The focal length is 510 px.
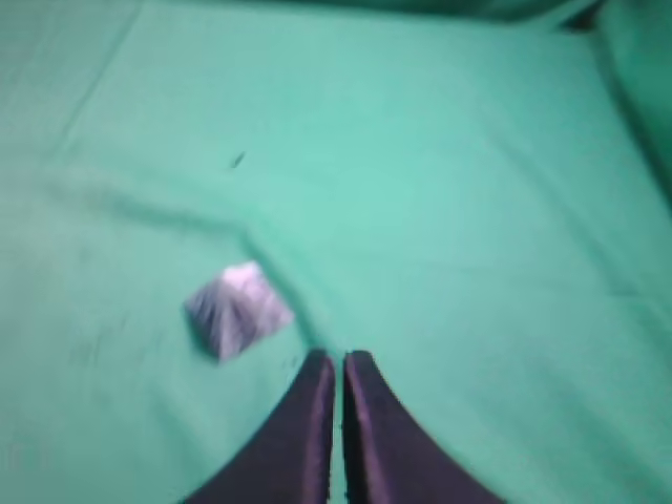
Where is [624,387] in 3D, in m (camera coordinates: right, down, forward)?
(0.189, 0.102, 0.343)

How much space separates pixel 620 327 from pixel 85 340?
365 mm

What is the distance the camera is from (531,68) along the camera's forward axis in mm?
501

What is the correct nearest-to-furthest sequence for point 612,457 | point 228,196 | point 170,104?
point 612,457
point 228,196
point 170,104

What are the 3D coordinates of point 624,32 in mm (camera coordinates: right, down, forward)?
(287, -202, 522)

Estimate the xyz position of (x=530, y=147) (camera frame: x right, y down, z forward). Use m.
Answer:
(0.167, -0.074, 0.448)

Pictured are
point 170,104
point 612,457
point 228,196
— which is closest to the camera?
point 612,457

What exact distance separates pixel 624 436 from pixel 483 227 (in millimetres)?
167

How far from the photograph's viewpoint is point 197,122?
450mm

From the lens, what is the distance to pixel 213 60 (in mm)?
494

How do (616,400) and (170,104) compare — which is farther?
(170,104)

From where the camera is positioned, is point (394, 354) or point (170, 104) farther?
point (170, 104)

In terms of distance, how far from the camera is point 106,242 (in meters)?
0.383

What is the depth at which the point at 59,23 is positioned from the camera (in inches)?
20.21

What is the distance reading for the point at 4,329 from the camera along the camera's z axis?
0.344 meters

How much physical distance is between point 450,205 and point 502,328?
0.348 feet

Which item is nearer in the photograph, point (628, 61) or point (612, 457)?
point (612, 457)

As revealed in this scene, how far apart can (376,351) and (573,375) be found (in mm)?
132

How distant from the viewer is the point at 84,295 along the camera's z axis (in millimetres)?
360

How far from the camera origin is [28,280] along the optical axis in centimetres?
36.3

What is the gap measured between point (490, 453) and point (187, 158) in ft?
1.032

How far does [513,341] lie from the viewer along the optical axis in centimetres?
35.7

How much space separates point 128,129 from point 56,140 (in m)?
0.058
